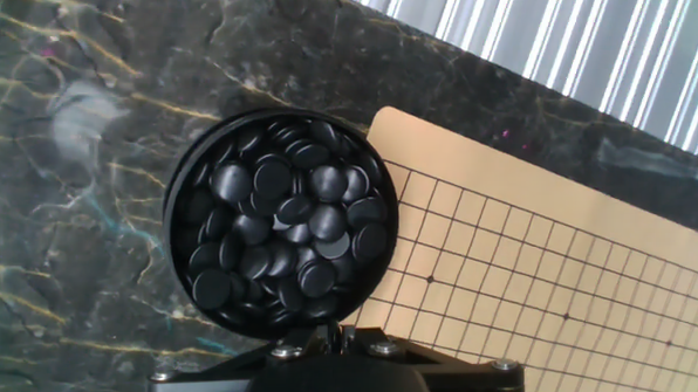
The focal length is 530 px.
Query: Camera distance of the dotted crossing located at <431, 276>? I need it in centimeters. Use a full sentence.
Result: The dotted crossing located at <431, 276> lies at roughly 38.7cm from the camera.
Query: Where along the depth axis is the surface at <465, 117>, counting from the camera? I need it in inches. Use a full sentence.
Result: The estimated depth of the surface at <465, 117> from the camera is 14.7in.
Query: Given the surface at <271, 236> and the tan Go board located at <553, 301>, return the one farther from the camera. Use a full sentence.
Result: Ranking the surface at <271, 236> and the tan Go board located at <553, 301> by depth, the farther comes out as the tan Go board located at <553, 301>.
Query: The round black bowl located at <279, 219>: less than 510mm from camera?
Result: Yes
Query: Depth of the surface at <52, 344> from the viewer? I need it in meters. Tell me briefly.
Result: The surface at <52, 344> lies at roughly 0.305m from the camera.
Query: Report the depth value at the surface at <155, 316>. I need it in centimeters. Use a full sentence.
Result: The range from the camera to the surface at <155, 316> is 32.3cm.
